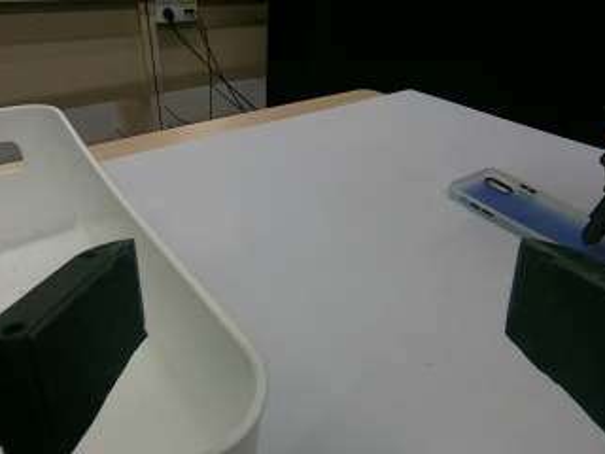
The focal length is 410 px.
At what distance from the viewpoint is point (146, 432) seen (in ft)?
0.605

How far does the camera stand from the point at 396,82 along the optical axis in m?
1.336

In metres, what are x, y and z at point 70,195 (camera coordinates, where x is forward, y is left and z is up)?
(0.297, 0.171, 0.023)

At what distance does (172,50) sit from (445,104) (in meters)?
1.337

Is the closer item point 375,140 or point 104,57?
point 375,140

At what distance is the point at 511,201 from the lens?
1.286 ft

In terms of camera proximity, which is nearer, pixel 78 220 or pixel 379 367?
pixel 379 367

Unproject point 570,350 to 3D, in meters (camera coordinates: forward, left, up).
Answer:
(0.078, -0.050, -0.023)

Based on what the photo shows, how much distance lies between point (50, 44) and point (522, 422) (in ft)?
5.531

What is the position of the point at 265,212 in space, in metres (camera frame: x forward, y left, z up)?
(0.350, 0.032, 0.012)

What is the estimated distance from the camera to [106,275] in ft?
0.253

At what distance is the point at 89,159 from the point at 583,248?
362mm

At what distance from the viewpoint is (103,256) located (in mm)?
82

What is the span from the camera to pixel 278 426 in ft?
0.626

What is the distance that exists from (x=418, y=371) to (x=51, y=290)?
20.1 centimetres

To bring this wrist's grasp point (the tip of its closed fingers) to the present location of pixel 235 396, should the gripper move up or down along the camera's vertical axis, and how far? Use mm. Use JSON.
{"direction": "down", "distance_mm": 51}

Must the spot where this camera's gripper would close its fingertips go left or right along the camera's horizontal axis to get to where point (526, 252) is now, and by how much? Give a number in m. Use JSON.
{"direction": "right", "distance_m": 0.040}

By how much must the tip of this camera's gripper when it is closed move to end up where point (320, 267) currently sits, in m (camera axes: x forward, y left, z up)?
(0.180, -0.005, -0.022)

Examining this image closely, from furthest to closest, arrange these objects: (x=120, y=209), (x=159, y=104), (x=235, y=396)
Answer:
(x=159, y=104) → (x=120, y=209) → (x=235, y=396)

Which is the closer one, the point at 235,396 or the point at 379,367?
the point at 235,396

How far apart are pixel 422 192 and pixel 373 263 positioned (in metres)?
0.133

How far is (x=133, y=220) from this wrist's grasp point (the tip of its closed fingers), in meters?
0.093

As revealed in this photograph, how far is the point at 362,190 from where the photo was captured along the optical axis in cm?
39.8

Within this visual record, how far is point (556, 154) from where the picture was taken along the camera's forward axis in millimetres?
497

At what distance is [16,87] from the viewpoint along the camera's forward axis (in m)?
1.382

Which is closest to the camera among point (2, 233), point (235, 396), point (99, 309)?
point (99, 309)

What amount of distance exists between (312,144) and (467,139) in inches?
7.93
